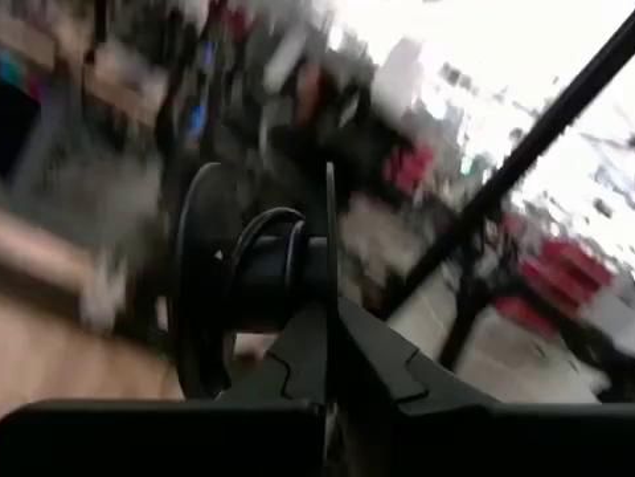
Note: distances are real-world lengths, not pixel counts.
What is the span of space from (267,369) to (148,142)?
3453 millimetres

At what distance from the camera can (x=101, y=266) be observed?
759 mm

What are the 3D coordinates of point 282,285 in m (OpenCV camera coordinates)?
(-0.009, 0.012, 0.113)

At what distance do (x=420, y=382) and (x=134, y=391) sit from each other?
2.146ft

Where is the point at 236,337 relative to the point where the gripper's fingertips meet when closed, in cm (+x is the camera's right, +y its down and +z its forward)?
(-2.5, 0.8, 1.0)

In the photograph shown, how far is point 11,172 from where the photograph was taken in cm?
197.7

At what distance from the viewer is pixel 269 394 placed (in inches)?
2.35

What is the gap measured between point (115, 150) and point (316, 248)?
11.030ft

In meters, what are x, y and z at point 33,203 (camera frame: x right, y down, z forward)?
(-1.458, -0.180, 2.091)

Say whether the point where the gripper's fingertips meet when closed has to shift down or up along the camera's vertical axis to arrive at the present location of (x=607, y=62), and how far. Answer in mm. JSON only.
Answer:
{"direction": "up", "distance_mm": 267}

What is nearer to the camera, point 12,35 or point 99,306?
point 99,306

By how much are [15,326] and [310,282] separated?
2.072ft

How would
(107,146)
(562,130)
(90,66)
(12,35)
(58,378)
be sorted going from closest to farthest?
1. (58,378)
2. (562,130)
3. (12,35)
4. (90,66)
5. (107,146)

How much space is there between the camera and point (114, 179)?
9.274ft

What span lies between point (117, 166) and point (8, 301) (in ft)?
8.858

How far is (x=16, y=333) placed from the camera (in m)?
0.563

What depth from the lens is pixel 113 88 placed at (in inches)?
72.63

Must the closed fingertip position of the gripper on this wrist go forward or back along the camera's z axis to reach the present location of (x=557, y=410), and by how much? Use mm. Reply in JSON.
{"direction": "back", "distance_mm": 74}

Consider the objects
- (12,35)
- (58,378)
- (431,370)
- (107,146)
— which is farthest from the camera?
(107,146)

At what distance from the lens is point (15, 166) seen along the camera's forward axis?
1.968 m

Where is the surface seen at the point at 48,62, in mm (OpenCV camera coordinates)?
(-1110, -723, 1682)

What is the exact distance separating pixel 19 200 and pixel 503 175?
2.238 m

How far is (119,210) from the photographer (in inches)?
100.69

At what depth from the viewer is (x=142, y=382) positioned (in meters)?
0.637

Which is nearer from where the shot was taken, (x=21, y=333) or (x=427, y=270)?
(x=21, y=333)

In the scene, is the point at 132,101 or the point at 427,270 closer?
the point at 427,270

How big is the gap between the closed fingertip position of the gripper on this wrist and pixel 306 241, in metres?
0.023
